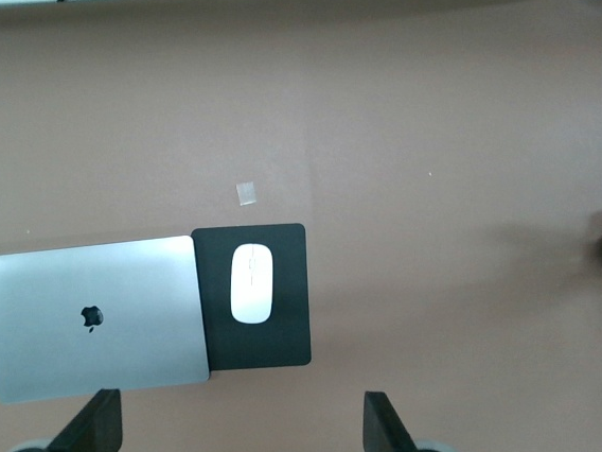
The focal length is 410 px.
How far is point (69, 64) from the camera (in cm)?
56.6
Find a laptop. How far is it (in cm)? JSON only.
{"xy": [86, 319], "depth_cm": 57.7}
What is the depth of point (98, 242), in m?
0.58
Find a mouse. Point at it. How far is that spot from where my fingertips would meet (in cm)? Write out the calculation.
Where the fingertips would meet: pixel (243, 400), depth: about 16.4 cm
Mouse: pixel (252, 259), depth: about 58.5 cm
Ahead = object depth - fingertip depth = 58.5 - 16.4 = 42.1 cm
Right of the fingertips: about -1.3 cm
Down from the fingertips: about -4.2 cm
Total distance = sqrt(ahead^2 + right^2 + down^2) = sqrt(42.1^2 + (-1.3)^2 + (-4.2)^2) = 42.3 cm
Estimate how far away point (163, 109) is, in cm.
57.3
